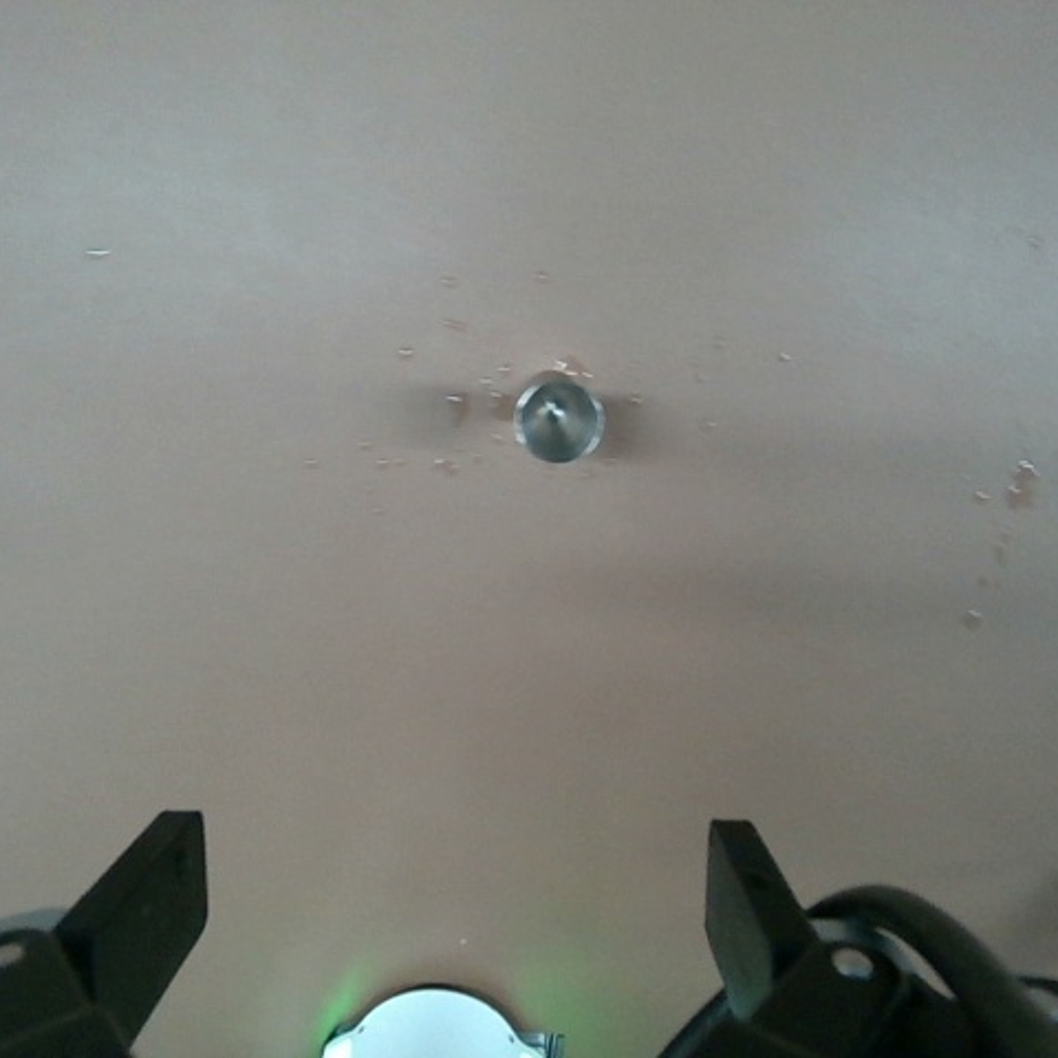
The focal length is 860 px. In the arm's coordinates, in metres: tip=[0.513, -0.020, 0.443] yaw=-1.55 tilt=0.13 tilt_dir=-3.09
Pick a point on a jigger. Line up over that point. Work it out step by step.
Jigger: pixel (560, 422)
Where the gripper would land: (493, 485)
Error right in the picture ≈ 0.041 m
Error up in the picture ≈ 0.053 m
Picture right, in the arm's axes = (cos(yaw), sin(yaw)) = (cos(-1.55), sin(-1.55)) = (0.021, -1.000)
Picture up, in the arm's axes = (-sin(yaw), cos(yaw)) = (1.000, 0.021)
Move = error right × picture right + error up × picture up = 0.041 × (0.021, -1.000) + 0.053 × (1.000, 0.021) = (0.054, -0.040) m
Goal = tip + move = (0.513, -0.020) + (0.054, -0.040) = (0.567, -0.060) m
Length of the move = √(0.054² + (-0.040)²) = 0.067 m
Lined up before the move (within 0.02 m)? 0.067 ≥ 0.02, so no
